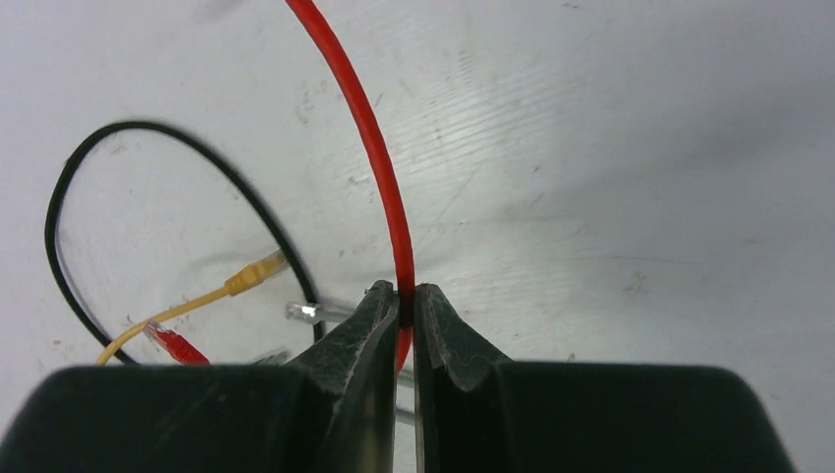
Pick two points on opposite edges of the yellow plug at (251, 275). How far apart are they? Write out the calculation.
Real size ≈ 4.4 cm
Edge pixels: (225, 289), (285, 259)
Apparent size = sqrt((285 - 225)^2 + (289 - 259)^2) = 67 px
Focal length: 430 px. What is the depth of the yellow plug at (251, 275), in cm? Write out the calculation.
Distance = focal length * real size / apparent size = 430 * 4.4 / 67 = 28.2 cm
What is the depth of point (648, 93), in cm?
19.1
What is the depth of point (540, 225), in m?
0.225
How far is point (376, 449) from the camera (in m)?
0.089
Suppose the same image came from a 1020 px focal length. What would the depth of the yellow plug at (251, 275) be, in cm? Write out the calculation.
Distance = focal length * real size / apparent size = 1020 * 4.4 / 67 = 67.0 cm
